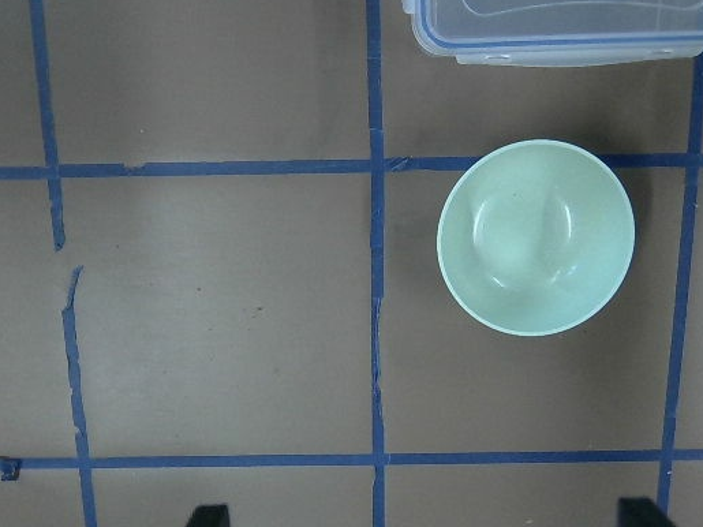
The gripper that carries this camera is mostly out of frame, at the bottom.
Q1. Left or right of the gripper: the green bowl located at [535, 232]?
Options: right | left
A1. right

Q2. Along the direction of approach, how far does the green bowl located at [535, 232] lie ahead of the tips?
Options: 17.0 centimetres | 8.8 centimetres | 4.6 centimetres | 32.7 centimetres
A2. 32.7 centimetres

